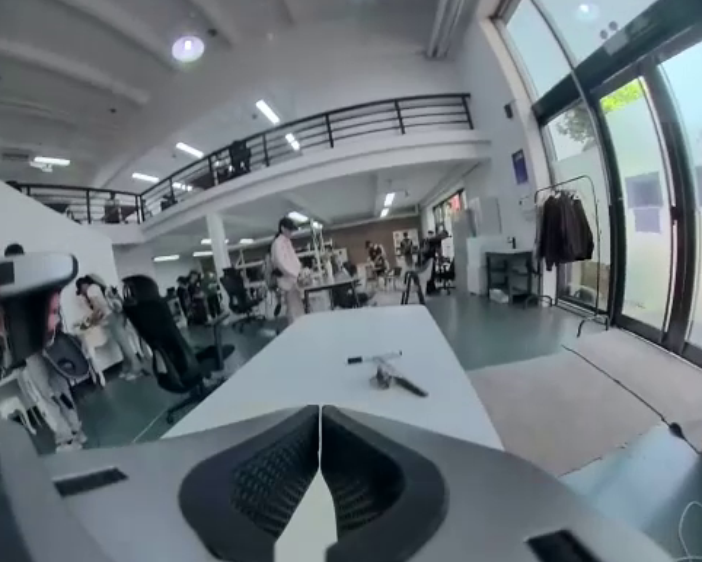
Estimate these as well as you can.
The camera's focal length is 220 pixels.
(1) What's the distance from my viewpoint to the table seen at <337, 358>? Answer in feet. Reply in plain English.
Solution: Around 1.9 ft.
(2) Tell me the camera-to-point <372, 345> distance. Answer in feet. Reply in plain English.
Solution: It's about 2.1 ft away.
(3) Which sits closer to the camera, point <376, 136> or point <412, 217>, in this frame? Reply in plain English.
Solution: Point <376, 136> is closest.
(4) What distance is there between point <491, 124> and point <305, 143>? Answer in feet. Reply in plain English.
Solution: ~10.8 ft
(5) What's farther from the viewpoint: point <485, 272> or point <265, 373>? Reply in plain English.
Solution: Probably point <485, 272>.
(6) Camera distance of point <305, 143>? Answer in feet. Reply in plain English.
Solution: Roughly 12.7 ft from the viewpoint.
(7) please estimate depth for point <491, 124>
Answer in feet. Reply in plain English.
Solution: Around 9.8 ft.
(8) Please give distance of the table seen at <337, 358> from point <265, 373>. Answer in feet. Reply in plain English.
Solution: approx 0.7 ft
